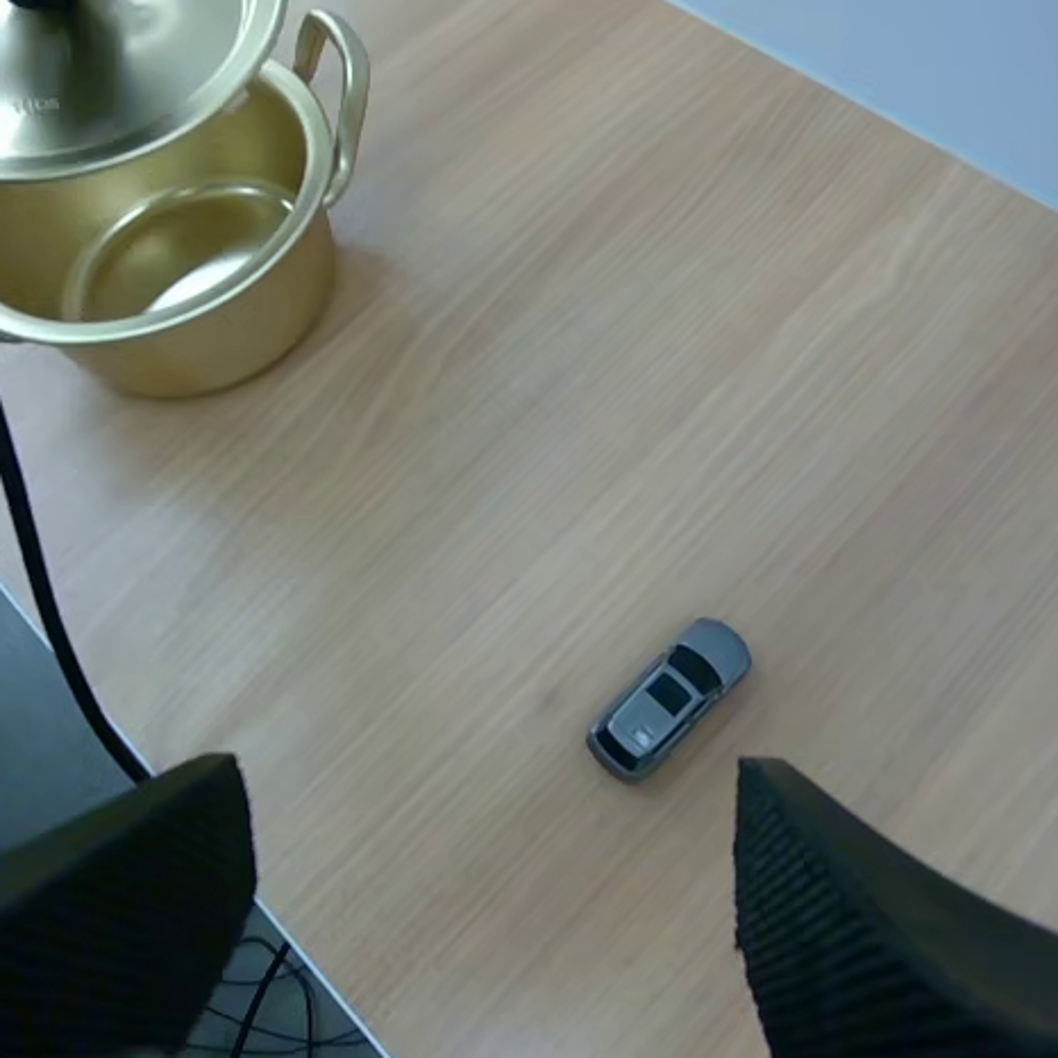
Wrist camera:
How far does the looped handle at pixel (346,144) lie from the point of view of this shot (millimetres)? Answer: 361
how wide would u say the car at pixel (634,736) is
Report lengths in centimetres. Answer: 2.4
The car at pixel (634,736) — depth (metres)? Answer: 0.300
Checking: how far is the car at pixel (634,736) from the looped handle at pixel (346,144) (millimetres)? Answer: 266
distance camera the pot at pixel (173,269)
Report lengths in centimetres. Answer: 41.9
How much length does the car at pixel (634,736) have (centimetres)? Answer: 6.6
